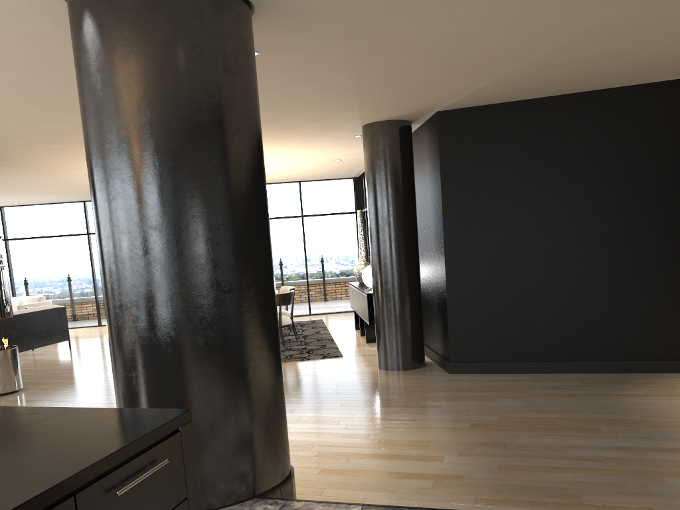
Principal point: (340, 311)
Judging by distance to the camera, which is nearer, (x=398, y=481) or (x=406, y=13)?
(x=406, y=13)

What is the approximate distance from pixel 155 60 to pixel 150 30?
131 millimetres

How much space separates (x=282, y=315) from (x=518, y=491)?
593 centimetres

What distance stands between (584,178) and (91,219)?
1049 cm

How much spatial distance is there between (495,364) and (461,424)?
1690mm

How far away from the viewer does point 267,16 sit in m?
3.18

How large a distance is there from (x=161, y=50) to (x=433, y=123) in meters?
4.00

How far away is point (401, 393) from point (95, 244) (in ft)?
31.2

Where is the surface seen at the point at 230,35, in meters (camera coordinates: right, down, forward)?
(-0.53, -1.34, 2.84)

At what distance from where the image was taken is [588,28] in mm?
3770

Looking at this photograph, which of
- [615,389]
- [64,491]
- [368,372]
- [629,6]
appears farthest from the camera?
[368,372]

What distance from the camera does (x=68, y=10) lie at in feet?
8.89

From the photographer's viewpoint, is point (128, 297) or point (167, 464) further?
point (128, 297)

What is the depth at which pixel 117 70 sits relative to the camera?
8.64 ft

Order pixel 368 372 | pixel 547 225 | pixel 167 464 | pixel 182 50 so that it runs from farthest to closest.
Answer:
pixel 368 372
pixel 547 225
pixel 182 50
pixel 167 464

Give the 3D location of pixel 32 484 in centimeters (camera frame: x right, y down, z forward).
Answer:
(-62, 35, 118)

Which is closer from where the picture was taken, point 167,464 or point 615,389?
point 167,464

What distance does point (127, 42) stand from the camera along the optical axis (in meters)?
2.62

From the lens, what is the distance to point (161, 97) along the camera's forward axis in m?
2.68

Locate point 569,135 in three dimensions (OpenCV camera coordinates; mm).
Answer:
(2209, -1695, 5644)

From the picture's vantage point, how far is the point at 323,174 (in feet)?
35.7

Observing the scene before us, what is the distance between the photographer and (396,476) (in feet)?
12.2

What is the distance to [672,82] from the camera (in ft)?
17.5
